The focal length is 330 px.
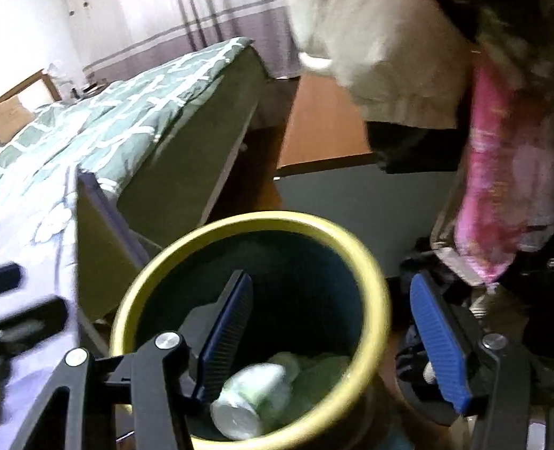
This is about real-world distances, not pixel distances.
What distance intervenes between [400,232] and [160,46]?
3.101 m

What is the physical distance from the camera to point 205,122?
129.2cm

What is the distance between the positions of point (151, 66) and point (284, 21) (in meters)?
1.433

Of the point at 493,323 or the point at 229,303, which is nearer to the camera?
the point at 229,303

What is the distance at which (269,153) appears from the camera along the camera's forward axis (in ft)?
6.435

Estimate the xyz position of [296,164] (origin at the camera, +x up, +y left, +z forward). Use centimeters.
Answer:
(11.8, -3.6, 63.0)

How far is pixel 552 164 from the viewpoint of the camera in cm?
12.1

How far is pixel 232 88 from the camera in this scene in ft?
5.213

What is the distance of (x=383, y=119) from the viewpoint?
0.238m

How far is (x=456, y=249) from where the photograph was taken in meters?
0.280

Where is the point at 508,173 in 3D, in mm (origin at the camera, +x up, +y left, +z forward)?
(25, -120, 138)

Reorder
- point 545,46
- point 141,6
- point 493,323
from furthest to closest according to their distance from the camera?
point 141,6
point 493,323
point 545,46

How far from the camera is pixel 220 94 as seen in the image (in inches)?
57.55

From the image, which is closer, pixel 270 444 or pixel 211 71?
pixel 270 444

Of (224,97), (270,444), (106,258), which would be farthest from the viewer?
(224,97)

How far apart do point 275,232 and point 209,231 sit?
6.9 centimetres

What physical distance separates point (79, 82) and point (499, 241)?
12.993ft

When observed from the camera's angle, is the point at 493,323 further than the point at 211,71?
No

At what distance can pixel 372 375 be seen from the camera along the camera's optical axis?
0.184 meters

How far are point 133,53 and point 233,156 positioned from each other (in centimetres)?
234.3

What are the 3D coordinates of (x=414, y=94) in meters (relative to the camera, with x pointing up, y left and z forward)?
(0.093, -0.096, 0.204)

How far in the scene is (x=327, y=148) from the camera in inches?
25.05

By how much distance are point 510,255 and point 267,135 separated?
210.1cm
